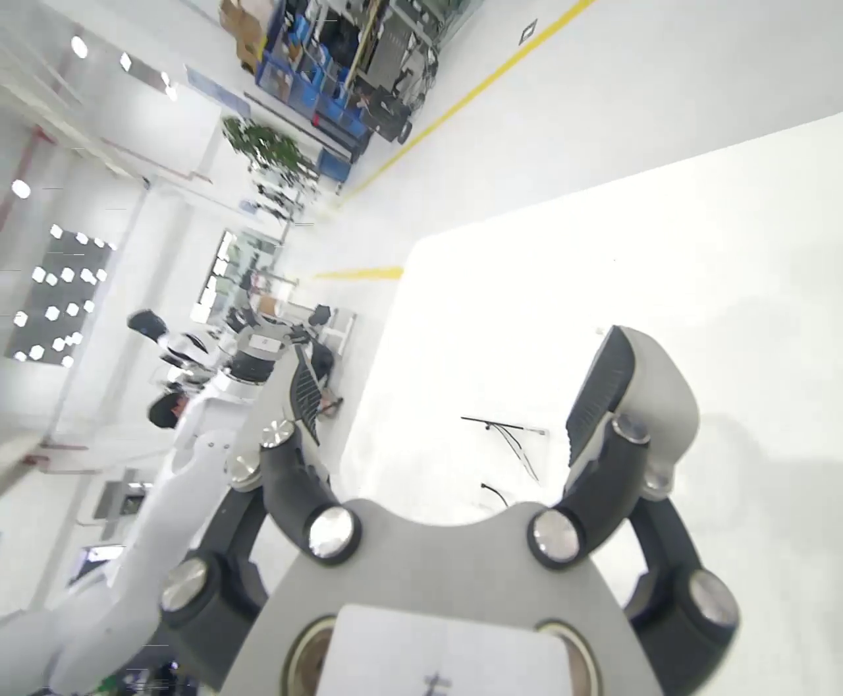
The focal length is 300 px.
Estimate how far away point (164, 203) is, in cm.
484.6
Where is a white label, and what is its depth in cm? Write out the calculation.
Location: (382, 651)
Edges: (328, 650), (566, 650)
Size in the image = 566 - 328 = 238 px
Real size ≈ 3.5 cm
Distance = focal length * real size / size in the image = 300 * 3.5 / 238 = 4.4 cm
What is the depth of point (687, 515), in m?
0.210
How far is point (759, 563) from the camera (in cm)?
17.8
